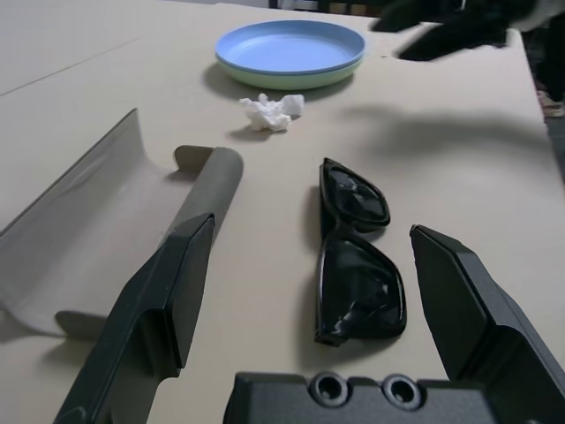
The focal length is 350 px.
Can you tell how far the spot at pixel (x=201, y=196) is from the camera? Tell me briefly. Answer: Roughly 22.5 centimeters from the viewpoint.
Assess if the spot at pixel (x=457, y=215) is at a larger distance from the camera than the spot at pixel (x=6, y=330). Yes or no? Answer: Yes
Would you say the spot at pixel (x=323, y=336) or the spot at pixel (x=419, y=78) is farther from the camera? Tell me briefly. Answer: The spot at pixel (x=419, y=78), I'd say.
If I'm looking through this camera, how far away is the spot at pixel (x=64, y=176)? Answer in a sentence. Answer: It's roughly 19.5 centimeters from the lens.
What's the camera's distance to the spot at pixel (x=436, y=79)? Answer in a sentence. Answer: Its depth is about 43.7 centimeters.
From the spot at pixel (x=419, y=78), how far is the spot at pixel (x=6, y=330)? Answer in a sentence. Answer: I'd say 47.5 centimeters.
